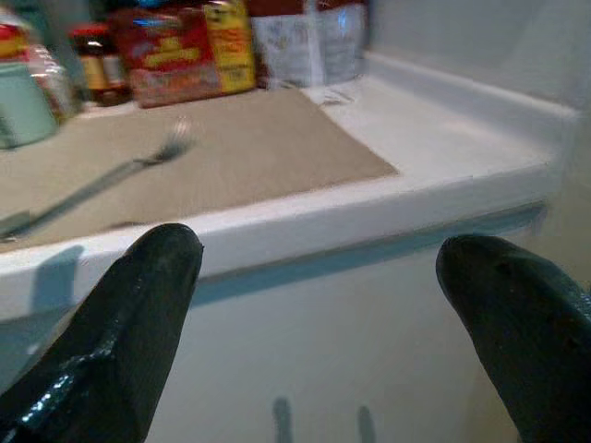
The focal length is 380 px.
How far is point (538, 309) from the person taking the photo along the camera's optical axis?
6.6 centimetres

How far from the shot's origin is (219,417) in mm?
355

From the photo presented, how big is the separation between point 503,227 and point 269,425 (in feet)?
0.973

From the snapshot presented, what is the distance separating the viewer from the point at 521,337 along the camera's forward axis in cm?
7.0

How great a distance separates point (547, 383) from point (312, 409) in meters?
0.365

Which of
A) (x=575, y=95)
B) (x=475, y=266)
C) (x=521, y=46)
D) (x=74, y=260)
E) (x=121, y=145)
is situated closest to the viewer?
(x=475, y=266)

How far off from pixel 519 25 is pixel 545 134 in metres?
0.089

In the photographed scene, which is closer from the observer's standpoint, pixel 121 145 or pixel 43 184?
pixel 43 184

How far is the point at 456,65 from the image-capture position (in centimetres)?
37.1

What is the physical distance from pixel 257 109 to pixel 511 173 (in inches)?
11.81

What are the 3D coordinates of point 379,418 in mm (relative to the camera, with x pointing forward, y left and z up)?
(429, -98, -233)

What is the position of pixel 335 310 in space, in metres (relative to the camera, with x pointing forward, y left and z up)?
(0.313, -0.034, -0.078)

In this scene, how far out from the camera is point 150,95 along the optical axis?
20.53 inches

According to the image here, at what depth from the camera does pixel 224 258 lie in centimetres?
24.5

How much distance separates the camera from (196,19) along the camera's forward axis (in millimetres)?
491

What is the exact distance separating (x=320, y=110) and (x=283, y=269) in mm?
229

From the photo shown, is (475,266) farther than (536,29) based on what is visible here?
No

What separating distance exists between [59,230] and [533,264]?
272 millimetres

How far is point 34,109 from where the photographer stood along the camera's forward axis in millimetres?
435

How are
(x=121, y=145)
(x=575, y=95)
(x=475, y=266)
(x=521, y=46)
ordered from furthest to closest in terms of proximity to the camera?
(x=121, y=145), (x=521, y=46), (x=575, y=95), (x=475, y=266)

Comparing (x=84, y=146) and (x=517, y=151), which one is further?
(x=84, y=146)

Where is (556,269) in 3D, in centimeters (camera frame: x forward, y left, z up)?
(7.1, -5.0, -1.0)

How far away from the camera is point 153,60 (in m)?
0.502
